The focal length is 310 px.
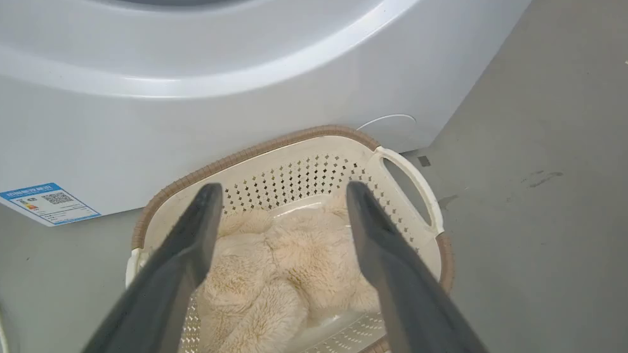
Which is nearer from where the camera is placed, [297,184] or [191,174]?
[191,174]

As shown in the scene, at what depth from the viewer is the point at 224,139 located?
37.8cm

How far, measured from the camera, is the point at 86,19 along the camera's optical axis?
242mm

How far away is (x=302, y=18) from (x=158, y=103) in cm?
16.2

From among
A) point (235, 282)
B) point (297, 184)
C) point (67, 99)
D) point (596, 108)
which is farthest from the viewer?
point (596, 108)

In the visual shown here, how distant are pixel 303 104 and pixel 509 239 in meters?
0.419

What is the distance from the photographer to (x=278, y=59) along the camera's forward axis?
0.324m

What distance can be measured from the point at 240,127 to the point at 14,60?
8.18 inches

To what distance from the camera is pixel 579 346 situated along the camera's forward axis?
1.425ft

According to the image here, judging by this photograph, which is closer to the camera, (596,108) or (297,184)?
(297,184)

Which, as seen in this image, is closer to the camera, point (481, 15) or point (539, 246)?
point (481, 15)

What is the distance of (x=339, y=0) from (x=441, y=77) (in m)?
0.175

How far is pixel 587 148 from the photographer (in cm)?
63.4

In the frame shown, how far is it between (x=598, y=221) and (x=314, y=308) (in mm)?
541

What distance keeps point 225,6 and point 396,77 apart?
0.203 meters

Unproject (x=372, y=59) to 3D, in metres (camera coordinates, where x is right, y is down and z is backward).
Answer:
(0.062, -0.124, -0.342)

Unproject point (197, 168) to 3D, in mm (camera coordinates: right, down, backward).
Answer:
(-155, -11, -410)

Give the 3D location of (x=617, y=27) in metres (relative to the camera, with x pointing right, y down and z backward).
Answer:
(0.788, -0.388, -0.827)

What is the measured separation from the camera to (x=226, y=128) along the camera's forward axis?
364 millimetres

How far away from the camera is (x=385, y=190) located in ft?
1.315

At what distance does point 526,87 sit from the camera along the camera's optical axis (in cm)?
70.3

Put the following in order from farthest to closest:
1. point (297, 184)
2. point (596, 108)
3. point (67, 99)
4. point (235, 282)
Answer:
point (596, 108)
point (297, 184)
point (235, 282)
point (67, 99)

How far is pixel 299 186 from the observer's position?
47.4cm
